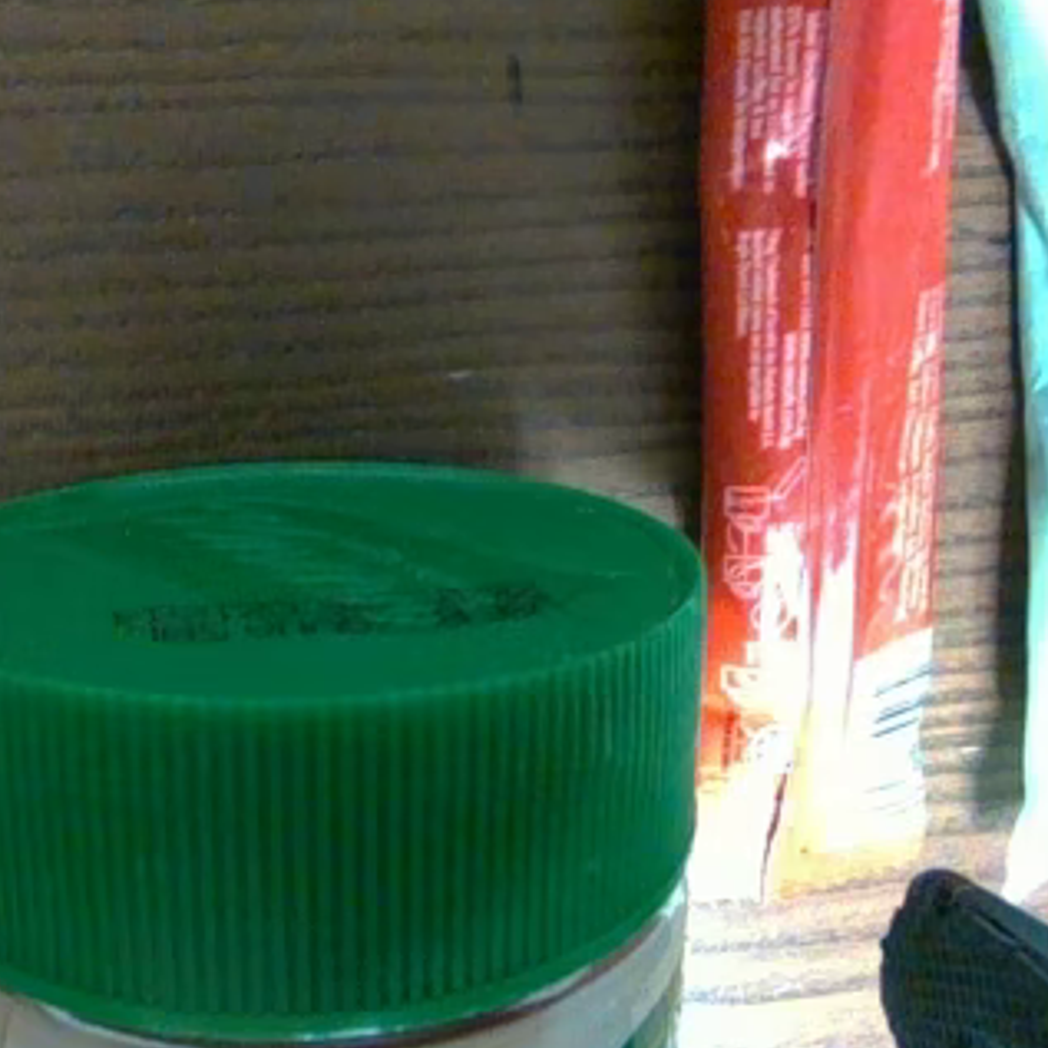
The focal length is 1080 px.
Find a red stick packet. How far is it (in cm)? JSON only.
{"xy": [828, 31], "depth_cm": 9.7}
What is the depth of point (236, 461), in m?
0.121
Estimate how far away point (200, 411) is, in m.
0.118
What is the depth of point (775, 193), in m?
0.104
